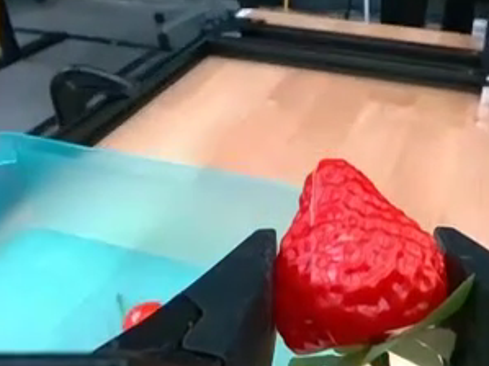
Check whether the red fruit at pixel (358,263) measures more than 5 centimetres from side to side. Return a boolean.
False
Camera distance of the red fruit at pixel (358,263)?
7.9 centimetres.
